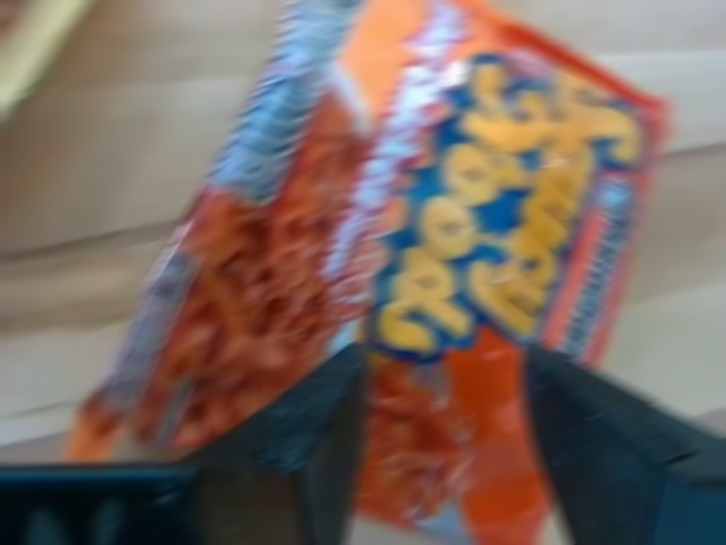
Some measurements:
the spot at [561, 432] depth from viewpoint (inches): 3
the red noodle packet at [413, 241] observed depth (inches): 4
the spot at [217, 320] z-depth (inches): 4
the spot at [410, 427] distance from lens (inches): 4
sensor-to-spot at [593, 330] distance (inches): 5
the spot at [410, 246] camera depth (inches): 4
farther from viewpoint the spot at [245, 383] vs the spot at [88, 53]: spot at [88, 53]
